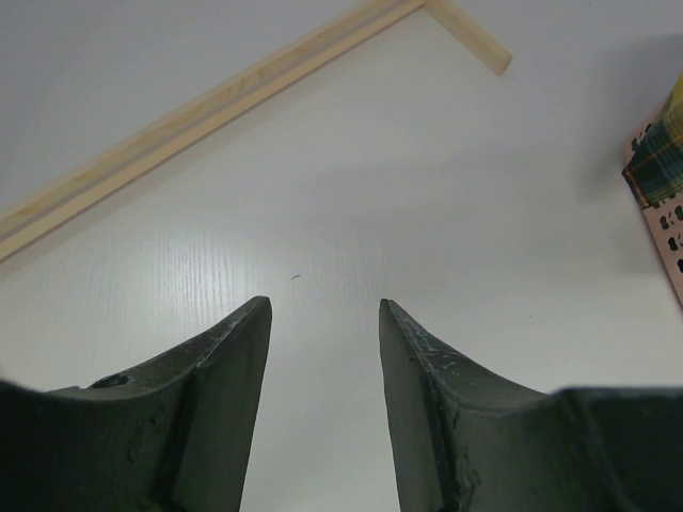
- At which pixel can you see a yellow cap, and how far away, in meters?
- No yellow cap in view, so I can't say.
- What distance is pixel 533,69 from the camera at? Round it.
- It's 0.48 meters away.
- Tell me the distance from the camera to the beam at 215,107. Round it.
- Roughly 0.41 meters from the viewpoint.
